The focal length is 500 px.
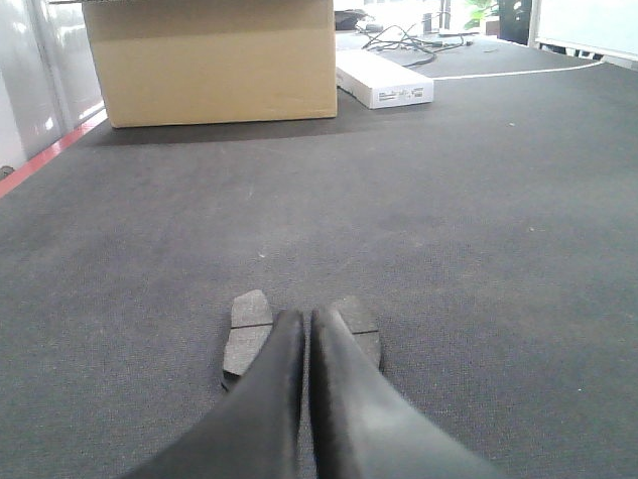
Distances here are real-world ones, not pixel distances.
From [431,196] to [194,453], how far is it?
1.865 feet

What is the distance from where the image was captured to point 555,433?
29.8 centimetres

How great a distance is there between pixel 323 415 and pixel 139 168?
74.0 centimetres

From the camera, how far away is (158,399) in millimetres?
332

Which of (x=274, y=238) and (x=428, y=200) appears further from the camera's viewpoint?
(x=428, y=200)

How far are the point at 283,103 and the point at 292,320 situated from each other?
34.96 inches

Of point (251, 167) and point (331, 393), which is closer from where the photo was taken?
point (331, 393)

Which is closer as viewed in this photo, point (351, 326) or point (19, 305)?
point (351, 326)

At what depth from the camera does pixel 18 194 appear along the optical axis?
68.2 cm

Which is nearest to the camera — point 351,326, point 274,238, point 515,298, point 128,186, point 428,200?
point 351,326

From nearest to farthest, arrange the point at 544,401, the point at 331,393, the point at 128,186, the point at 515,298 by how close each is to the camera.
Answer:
the point at 331,393 → the point at 544,401 → the point at 515,298 → the point at 128,186

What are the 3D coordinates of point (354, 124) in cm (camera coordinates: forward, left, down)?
(92.0, -6.6, -21.4)

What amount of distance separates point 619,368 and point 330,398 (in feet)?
1.08

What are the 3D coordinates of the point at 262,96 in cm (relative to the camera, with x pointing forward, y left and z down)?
(94.7, 10.9, -27.6)

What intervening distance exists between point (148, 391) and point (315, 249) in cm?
21.7

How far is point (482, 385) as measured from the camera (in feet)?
1.09

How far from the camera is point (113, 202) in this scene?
0.64m

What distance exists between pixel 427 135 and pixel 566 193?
289 millimetres

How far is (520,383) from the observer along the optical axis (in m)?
0.33

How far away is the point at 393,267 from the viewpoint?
18.27 inches

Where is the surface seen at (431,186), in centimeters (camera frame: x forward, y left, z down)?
(63.5, -14.4, -6.8)

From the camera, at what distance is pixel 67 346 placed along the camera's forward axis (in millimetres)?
385

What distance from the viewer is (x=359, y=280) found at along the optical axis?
0.45 metres
